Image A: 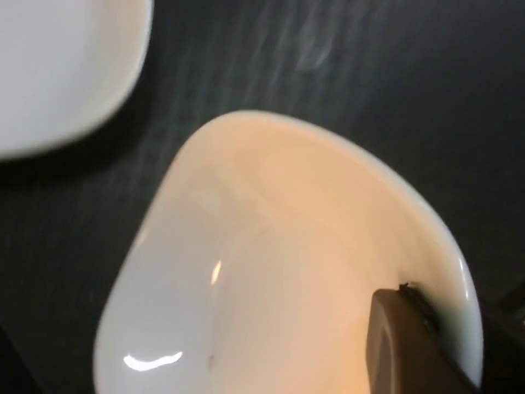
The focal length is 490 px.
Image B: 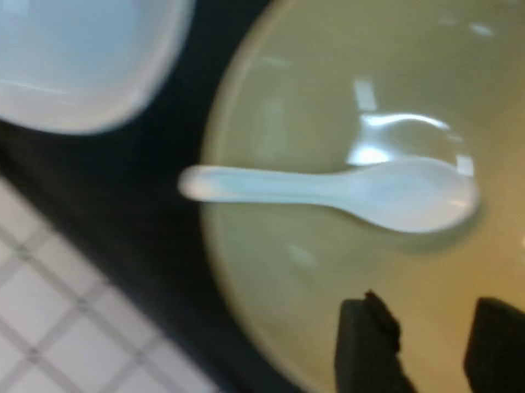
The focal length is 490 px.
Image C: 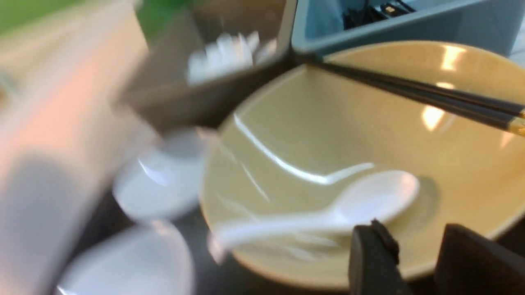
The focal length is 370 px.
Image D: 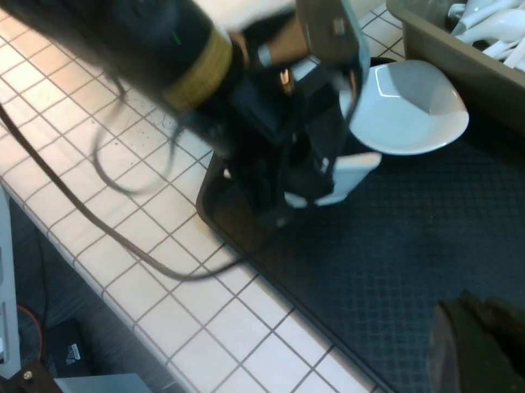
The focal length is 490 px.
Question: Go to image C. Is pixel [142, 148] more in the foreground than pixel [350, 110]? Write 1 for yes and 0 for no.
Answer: 0

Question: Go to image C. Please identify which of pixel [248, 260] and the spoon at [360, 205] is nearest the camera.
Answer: Pixel [248, 260].

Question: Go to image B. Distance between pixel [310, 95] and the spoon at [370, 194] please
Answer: 6.7 centimetres.

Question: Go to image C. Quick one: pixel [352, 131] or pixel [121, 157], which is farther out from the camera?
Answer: Pixel [121, 157].

